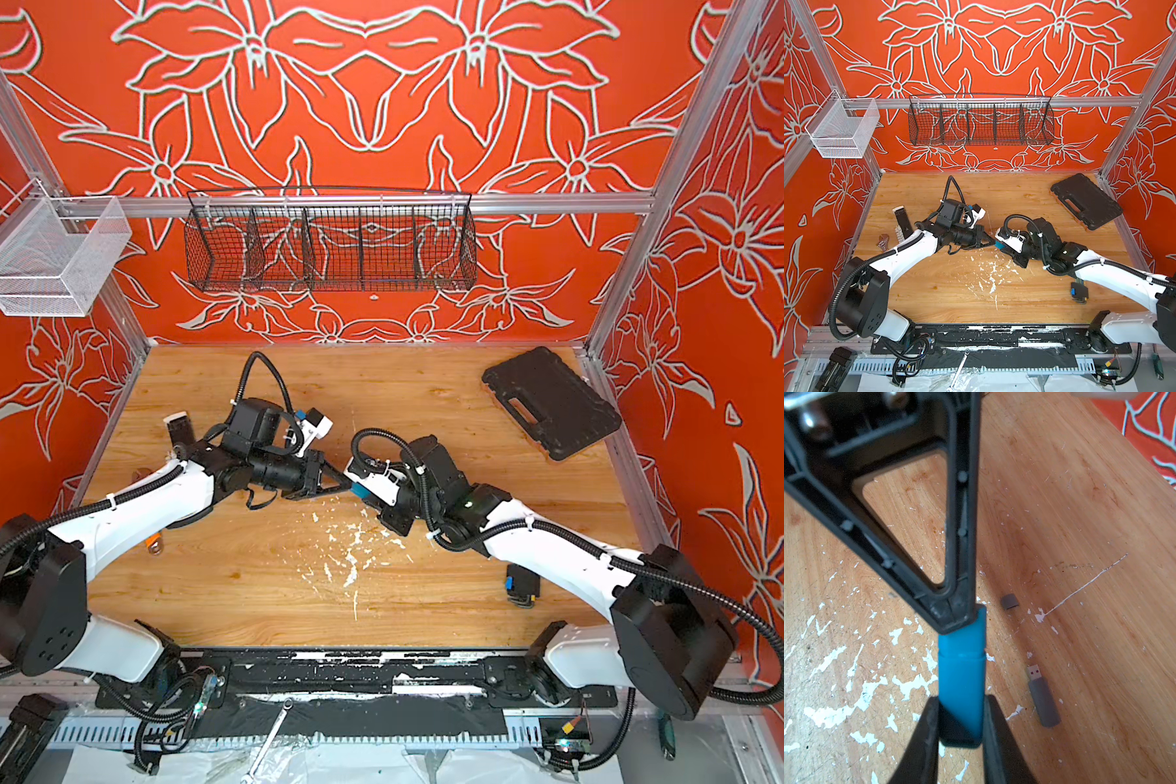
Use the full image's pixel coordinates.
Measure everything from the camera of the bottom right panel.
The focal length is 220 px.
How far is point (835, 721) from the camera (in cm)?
19.5
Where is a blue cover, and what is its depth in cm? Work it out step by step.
Pixel: (965, 630)
Edge pixels: (961, 747), (962, 628)
Span in pixels = sqrt((962 - 961)^2 + (747 - 628)^2) = 119 px
Physical span ≈ 4.7 cm
Distance from the camera = focal length * physical span / span in pixels = 220 * 4.7 / 119 = 8.7 cm
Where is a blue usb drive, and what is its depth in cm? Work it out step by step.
Pixel: (962, 680)
Edge pixels: (962, 628), (962, 747)
Span in pixels = 747 - 628 = 119 px
Physical span ≈ 4.7 cm
Distance from the camera = focal length * physical span / span in pixels = 220 * 4.7 / 119 = 8.7 cm
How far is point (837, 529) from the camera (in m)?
0.07
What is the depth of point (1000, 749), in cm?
6.7
